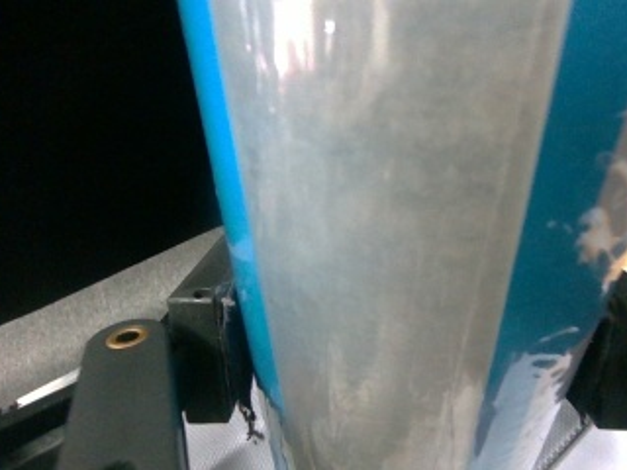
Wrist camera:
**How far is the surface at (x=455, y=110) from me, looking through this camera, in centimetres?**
Roughly 3.8 centimetres from the viewpoint.

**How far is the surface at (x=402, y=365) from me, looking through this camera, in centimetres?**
Roughly 5.5 centimetres from the viewpoint.

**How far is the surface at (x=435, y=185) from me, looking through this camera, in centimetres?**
Roughly 4.2 centimetres from the viewpoint.

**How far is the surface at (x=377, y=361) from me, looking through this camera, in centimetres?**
Roughly 5.5 centimetres from the viewpoint.

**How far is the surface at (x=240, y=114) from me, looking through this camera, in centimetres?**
Roughly 4.8 centimetres from the viewpoint.

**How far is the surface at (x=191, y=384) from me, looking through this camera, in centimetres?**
Roughly 7.6 centimetres from the viewpoint.

